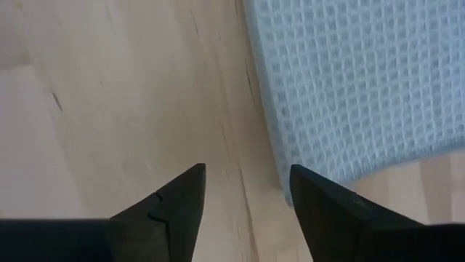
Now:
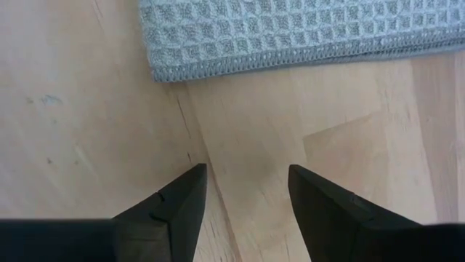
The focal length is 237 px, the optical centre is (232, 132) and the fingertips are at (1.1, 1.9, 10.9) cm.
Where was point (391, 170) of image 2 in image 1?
[392, 200]
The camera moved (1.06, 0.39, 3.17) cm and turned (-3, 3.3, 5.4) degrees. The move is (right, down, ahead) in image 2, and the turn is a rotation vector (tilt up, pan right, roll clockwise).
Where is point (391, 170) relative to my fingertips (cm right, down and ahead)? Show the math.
In image 1: (392, 200)
Lens distortion: small
Without the rotation = (392, 200) rotated by (3, -3.3, -5.4) degrees = (376, 171)
Disparity in x = 376 − 391 = -15 px
Pixels from centre = 376 − 232 = 144 px
Depth = (focal length × move right − pixels from centre × move ahead) / disparity = (237 × 1.06 − 144 × 3.17) / (-15) = (251.22 − 456.48) / (-15) = -205.26 / (-15) = 13.7 cm
Right of the camera ≈ 9.4 cm
Down from the camera ≈ 2.2 cm
Offset = (right, down, depth) − fingertips = (9.4, 2.2, 13.7) − (1.1, 1.9, 10.9) = (8.3, 0.3, 2.8) cm
Would the fingertips close on that exact spot? no
